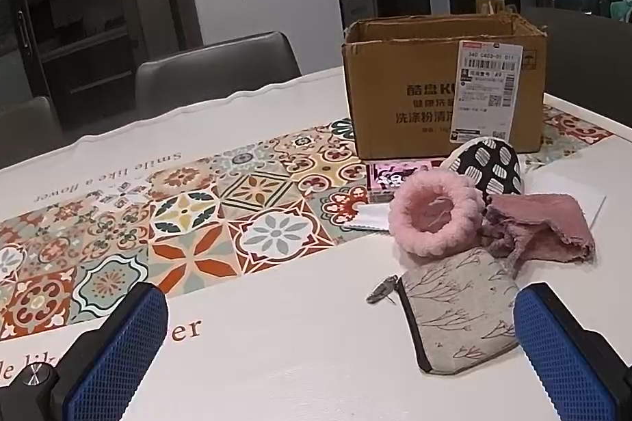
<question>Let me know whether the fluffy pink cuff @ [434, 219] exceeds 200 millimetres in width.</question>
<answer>Nope</answer>
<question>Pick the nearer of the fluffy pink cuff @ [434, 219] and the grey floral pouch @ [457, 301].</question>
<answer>The grey floral pouch</answer>
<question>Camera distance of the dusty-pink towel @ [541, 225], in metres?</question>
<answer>0.312 metres</answer>
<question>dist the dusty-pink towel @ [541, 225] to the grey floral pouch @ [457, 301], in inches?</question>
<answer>3.8 inches</answer>
